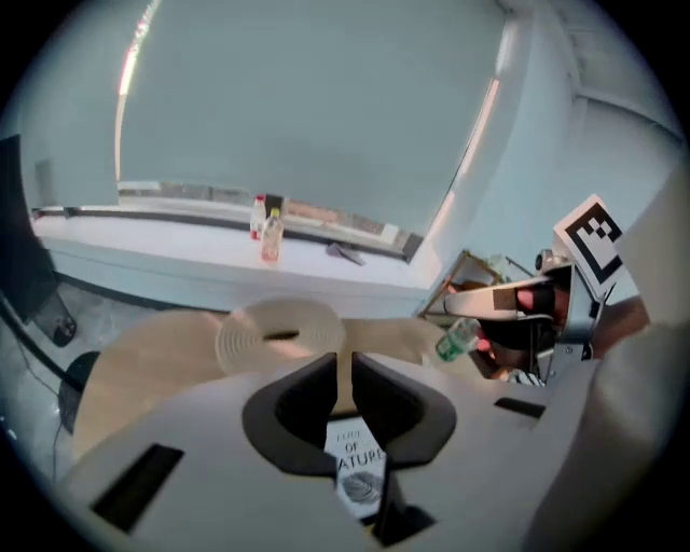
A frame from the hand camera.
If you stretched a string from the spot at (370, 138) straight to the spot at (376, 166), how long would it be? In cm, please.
14cm.
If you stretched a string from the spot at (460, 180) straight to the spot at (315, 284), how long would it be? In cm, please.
111cm.
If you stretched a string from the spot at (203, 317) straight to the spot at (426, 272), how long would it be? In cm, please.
121cm.
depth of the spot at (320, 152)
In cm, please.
64cm.
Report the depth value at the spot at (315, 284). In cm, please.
73cm.
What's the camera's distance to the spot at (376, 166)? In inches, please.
29in.
